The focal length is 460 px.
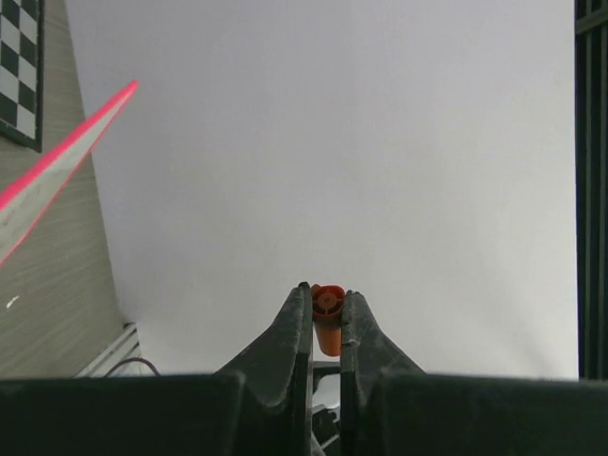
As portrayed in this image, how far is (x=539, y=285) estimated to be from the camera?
919mm

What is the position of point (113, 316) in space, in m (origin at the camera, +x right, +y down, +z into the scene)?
(-0.356, 0.167, 0.886)

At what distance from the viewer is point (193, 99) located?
87.2 cm

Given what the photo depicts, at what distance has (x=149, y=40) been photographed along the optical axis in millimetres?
856

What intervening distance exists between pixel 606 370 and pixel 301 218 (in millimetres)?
2666

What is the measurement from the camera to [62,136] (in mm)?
772

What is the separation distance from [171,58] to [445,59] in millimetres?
503

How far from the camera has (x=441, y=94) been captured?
860 mm

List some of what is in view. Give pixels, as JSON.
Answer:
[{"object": "red marker cap", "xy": [328, 318]}]

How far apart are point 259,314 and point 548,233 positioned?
60.8 cm

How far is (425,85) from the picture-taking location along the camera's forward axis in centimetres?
85.7

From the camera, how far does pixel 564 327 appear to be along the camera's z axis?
933 mm

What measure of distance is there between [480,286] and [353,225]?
292mm

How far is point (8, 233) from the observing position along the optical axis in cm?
39.1

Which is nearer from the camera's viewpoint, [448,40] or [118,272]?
[448,40]

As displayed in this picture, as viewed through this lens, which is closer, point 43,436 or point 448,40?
point 43,436

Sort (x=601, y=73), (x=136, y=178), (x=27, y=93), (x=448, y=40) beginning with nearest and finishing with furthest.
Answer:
(x=27, y=93), (x=448, y=40), (x=136, y=178), (x=601, y=73)

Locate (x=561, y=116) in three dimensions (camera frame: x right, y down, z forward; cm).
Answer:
(49.8, -21.5, 86.2)
